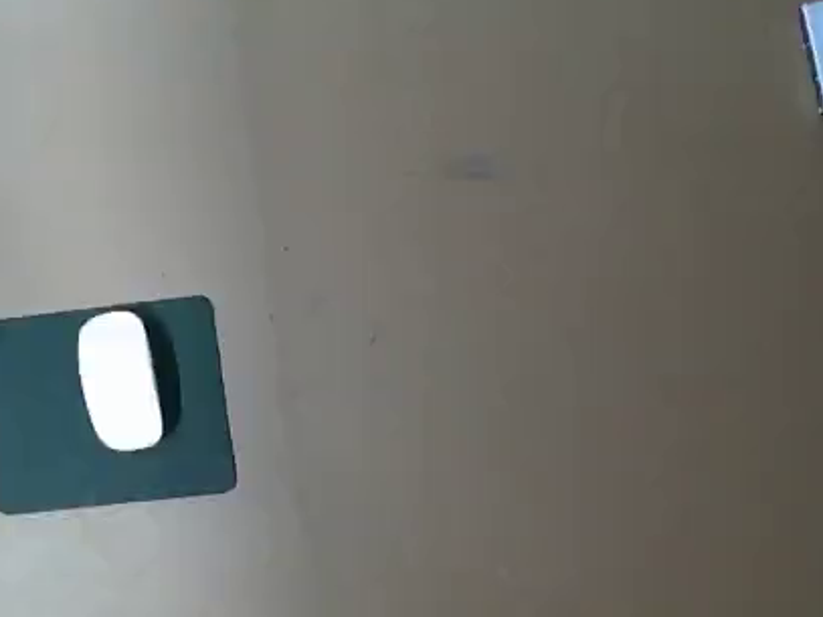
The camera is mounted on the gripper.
will need to grip the white mouse at (116, 359), how wide is it
[A] 11.8 cm [B] 6.1 cm
Answer: [B]
how big is the white mouse at (116, 359) lengthwise
[A] 11.4 cm [B] 7.7 cm
Answer: [A]
The white mouse at (116, 359) is how far from the camera?
[A] 123.6 cm [B] 63.4 cm [C] 32.6 cm
Answer: [B]
